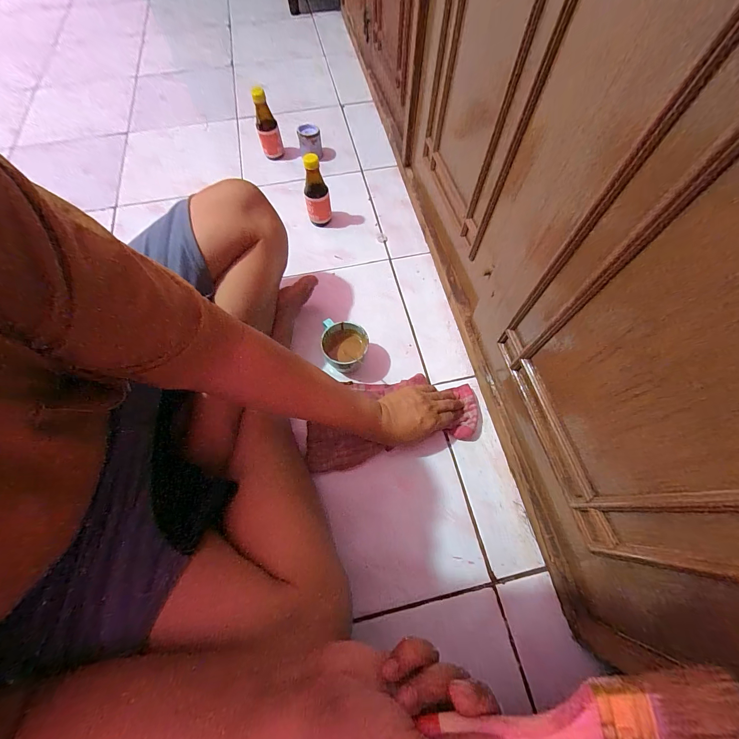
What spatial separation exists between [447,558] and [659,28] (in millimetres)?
663

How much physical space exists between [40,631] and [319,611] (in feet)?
0.75

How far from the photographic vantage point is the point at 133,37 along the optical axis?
1126mm

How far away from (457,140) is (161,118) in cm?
101.0

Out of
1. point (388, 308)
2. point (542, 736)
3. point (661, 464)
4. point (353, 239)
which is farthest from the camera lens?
point (353, 239)

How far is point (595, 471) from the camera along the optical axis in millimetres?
335

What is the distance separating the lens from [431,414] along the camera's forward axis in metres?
0.46

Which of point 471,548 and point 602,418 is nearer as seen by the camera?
point 602,418

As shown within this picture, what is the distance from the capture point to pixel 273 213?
47.2cm

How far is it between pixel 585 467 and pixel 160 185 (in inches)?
54.74

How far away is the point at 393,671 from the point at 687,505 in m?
0.25

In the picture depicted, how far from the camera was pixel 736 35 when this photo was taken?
16.6 cm

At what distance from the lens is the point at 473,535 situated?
46.1 cm

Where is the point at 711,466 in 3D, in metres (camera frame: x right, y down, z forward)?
(0.242, 0.068, 0.220)

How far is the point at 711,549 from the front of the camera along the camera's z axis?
23.0 centimetres

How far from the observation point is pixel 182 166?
105.1 centimetres

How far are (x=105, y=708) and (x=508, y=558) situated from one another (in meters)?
0.45

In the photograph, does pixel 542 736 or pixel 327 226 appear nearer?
pixel 542 736

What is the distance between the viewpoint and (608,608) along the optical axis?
0.37 metres

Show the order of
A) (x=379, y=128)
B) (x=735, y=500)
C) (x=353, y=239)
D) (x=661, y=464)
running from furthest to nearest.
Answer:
(x=379, y=128)
(x=353, y=239)
(x=661, y=464)
(x=735, y=500)

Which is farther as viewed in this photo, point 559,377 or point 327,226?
point 327,226

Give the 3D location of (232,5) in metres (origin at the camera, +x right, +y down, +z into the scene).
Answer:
(-0.654, -1.736, 1.488)

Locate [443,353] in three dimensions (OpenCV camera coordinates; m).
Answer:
(0.136, -0.029, 0.573)
